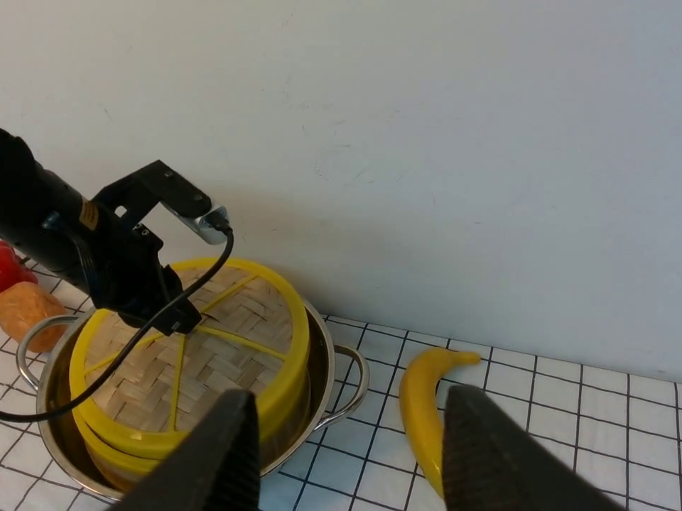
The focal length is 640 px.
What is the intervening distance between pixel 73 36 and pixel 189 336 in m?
0.304

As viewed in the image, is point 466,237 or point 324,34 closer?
point 324,34

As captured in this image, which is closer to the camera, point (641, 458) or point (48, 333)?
point (641, 458)

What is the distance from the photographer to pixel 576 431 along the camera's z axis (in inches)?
25.45

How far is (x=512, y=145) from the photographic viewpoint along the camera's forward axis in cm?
56.2

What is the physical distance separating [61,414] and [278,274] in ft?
0.933

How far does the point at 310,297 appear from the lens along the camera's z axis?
0.757m

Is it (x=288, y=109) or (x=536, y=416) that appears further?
(x=536, y=416)

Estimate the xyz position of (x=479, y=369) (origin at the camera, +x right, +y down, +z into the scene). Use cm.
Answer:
(15.2, 12.5, 70.5)

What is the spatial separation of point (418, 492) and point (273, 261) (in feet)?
0.965

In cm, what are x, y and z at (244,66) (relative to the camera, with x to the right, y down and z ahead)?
(-8.7, -17.0, 58.1)

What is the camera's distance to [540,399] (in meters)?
0.675

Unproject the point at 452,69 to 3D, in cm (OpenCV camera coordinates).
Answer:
(9.1, -15.2, 53.2)

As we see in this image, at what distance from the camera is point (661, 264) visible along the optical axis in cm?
60.2

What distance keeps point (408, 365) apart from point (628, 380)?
23.3 centimetres

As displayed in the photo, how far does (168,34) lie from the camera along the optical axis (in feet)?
1.905

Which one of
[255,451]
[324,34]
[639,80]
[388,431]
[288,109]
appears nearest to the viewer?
[255,451]

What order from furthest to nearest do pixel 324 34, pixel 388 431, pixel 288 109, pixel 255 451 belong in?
pixel 388 431, pixel 288 109, pixel 324 34, pixel 255 451

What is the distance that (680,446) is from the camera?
0.635m

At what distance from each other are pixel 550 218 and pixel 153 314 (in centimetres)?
36.7

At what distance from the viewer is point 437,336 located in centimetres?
74.1

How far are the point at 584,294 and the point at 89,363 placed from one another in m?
0.484

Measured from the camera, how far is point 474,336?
727 mm
